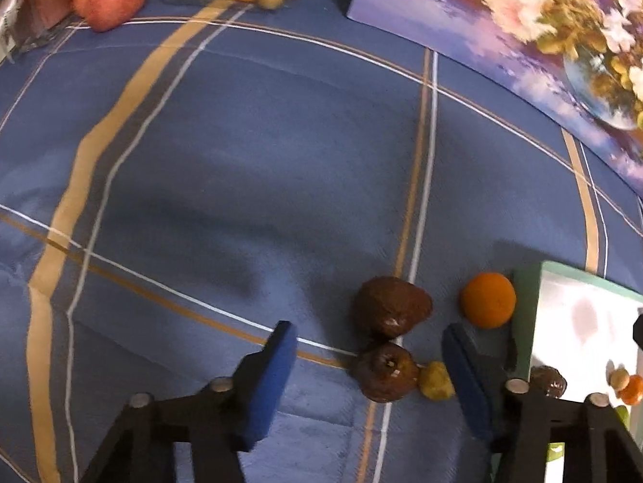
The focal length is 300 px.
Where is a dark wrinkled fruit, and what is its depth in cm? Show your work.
Position in the image: (389, 305)
Endpoints: (357, 292), (418, 323)
Apparent span = √((418 - 357)² + (323 - 292)²) = 68 px
Physical span ≈ 3.5 cm
Depth = focal length × physical span / apparent span = 300 × 3.5 / 68 = 15.4 cm
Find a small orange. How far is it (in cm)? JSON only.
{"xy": [488, 297], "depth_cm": 16.6}
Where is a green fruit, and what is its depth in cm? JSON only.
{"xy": [555, 447], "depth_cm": 16.1}
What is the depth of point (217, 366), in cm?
13.3
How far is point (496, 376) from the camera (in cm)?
7.8
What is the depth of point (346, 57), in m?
0.213
